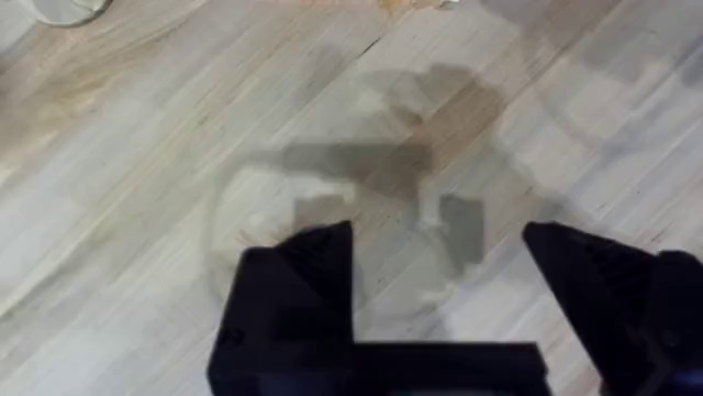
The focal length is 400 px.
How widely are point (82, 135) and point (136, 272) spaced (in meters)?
0.139

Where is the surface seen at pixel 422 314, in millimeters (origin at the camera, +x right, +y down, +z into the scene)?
(73, 110, 392)

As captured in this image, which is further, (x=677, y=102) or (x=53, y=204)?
(x=677, y=102)

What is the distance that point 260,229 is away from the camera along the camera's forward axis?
15.18 inches

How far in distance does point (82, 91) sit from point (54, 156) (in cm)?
6.7

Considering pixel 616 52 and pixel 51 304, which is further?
pixel 616 52

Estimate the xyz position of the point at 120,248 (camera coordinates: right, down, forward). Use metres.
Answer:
(-0.217, 0.044, 0.380)

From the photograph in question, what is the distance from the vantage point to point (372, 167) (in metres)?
0.390

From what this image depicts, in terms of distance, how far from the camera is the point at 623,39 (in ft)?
1.318

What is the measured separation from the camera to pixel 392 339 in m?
0.404

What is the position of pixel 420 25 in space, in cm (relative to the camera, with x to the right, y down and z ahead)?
(7.1, -17.3, 39.3)

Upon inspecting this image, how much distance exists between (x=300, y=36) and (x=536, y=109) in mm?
243

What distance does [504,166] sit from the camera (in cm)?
39.6

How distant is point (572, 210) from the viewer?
0.399 meters

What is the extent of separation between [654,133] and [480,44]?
0.197 meters

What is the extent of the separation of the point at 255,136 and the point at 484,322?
0.289 m

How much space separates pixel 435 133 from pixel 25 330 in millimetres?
432

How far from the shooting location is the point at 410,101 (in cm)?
39.2

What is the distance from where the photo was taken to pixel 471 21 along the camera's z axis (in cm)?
39.5

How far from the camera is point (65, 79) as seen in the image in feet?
1.242
